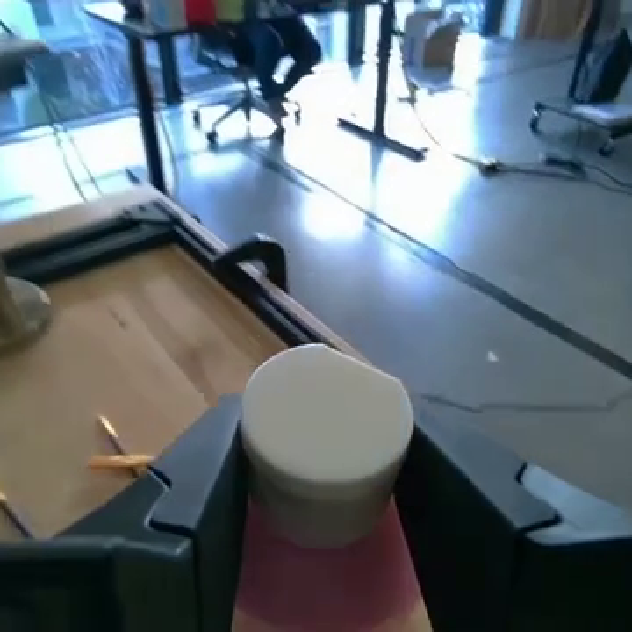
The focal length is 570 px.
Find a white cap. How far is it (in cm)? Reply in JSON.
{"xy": [327, 406], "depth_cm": 8.7}
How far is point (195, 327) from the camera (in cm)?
55.2
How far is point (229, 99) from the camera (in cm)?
359.0
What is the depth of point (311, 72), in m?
2.992
